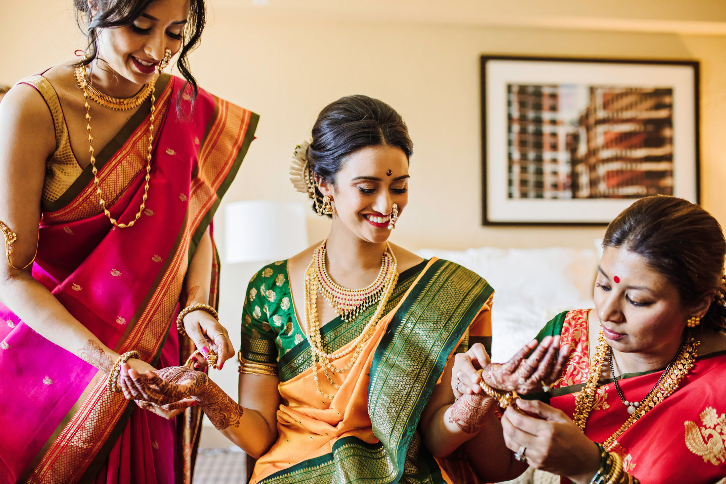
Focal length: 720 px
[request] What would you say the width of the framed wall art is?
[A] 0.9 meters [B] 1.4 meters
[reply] A
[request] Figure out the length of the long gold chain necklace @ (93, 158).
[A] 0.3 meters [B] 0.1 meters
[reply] A
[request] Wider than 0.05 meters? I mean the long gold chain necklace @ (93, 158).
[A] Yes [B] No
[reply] A
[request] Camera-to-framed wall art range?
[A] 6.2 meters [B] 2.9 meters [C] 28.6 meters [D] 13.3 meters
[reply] B
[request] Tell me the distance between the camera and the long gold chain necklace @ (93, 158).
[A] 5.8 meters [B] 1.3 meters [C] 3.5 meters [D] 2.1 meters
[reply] B
